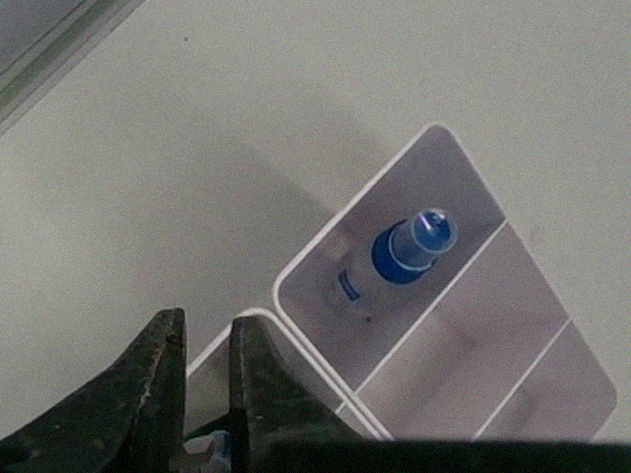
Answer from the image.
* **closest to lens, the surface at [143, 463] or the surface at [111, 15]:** The surface at [143, 463].
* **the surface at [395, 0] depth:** 43.1 cm.
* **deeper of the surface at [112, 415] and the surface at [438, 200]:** The surface at [438, 200].
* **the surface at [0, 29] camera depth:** 38.7 cm.
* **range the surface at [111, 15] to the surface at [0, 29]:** 6.5 cm.
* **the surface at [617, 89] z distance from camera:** 44.4 cm.
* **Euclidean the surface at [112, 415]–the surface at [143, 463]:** 0.9 cm.
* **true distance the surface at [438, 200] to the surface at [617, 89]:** 21.2 cm.
